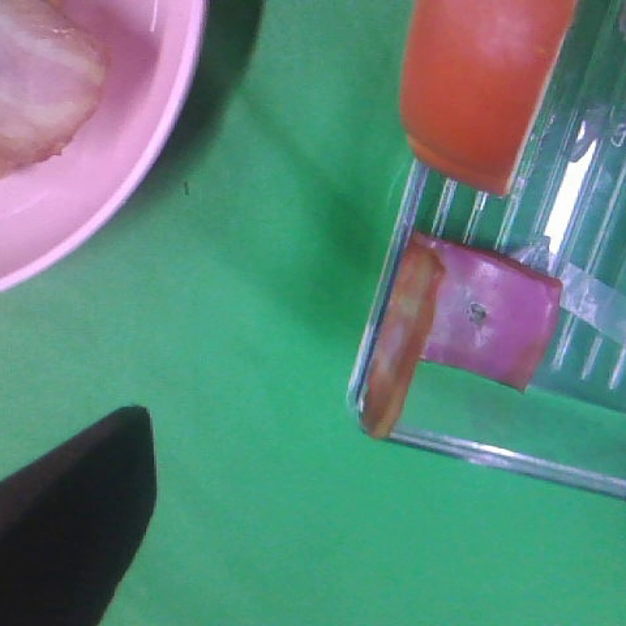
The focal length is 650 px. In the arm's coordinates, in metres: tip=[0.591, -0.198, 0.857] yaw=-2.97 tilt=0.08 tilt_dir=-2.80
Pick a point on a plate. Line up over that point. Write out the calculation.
Plate: pixel (39, 211)
Where the gripper would land: (386, 387)
Offset right in the picture: about -0.098 m
Offset up in the picture: about 0.023 m
Picture right, in the arm's axes = (cos(yaw), sin(yaw)) = (cos(-2.97), sin(-2.97)) = (-0.985, -0.171)
Picture up, in the arm's axes = (-sin(yaw), cos(yaw)) = (0.171, -0.985)
Move = offset right * picture right + offset up * picture up = -0.098 * (-0.985, -0.171) + 0.023 * (0.171, -0.985) = (0.100, -0.006) m
New position = tip + move = (0.591, -0.198) + (0.100, -0.006) = (0.691, -0.204) m
Length of the move = sqrt(0.100^2 + (-0.006)^2) = 0.100 m
Lined up to begin with (within 0.02 m)? 0.100 >= 0.02, so no
